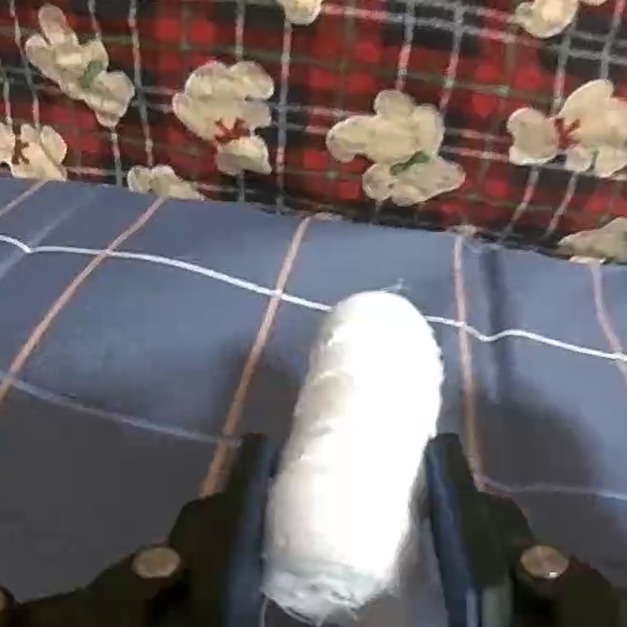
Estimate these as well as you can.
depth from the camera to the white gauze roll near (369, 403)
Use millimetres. Approx. 117 mm
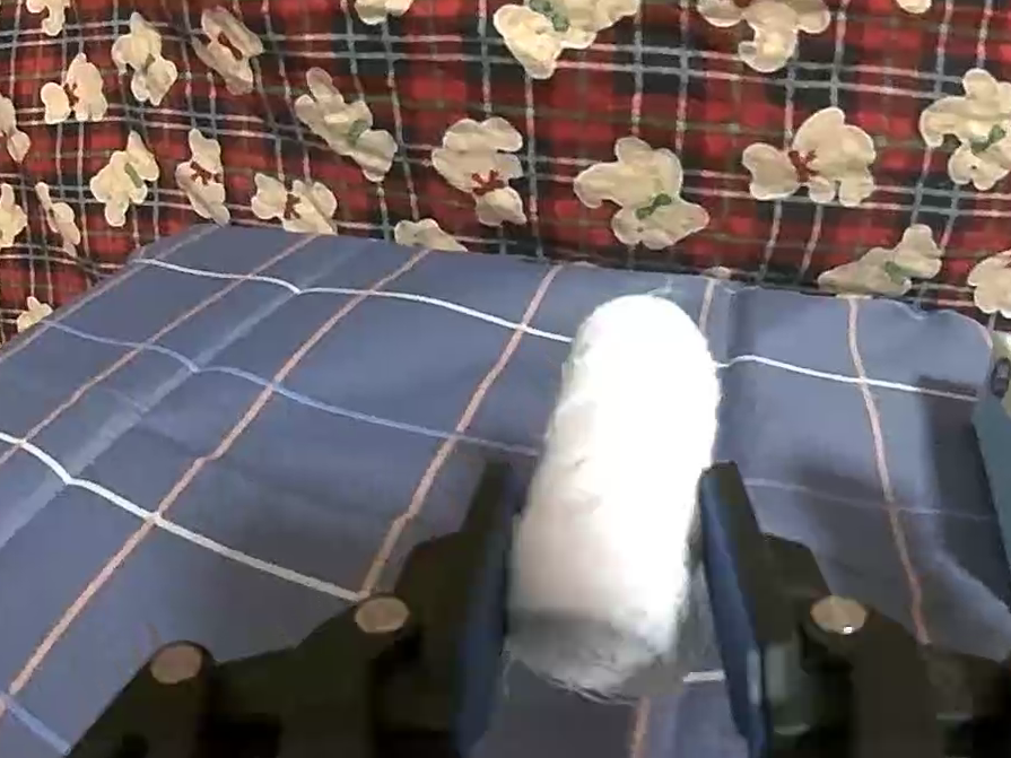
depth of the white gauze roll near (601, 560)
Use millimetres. Approx. 94 mm
